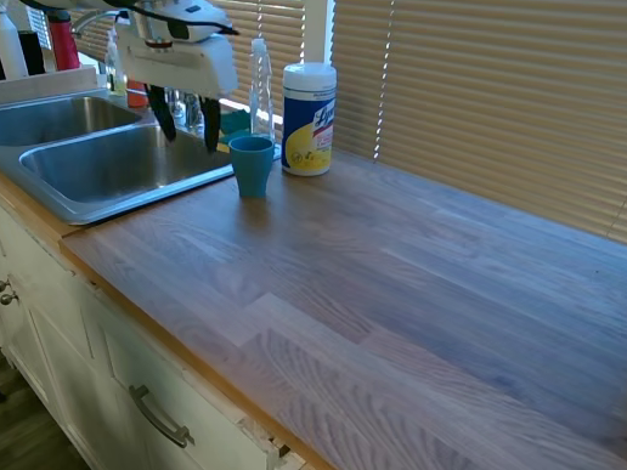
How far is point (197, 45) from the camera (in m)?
0.584
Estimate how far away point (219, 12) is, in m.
0.594
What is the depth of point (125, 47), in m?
0.676
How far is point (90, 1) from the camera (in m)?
0.507
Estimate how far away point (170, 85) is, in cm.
66.7
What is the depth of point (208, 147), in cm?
70.9
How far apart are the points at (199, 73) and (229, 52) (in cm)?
4.6
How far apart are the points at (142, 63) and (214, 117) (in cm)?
12.5
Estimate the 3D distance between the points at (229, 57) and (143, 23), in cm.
11.1
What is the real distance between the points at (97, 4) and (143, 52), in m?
0.156
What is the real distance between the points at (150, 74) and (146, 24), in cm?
9.4
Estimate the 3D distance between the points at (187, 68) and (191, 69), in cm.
0.6
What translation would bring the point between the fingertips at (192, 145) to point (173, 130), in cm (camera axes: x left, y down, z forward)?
3.3, -2.6, 1.2
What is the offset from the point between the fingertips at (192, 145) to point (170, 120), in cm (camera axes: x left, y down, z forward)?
3.4, -3.8, 0.1
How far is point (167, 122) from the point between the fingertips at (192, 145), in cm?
5.2
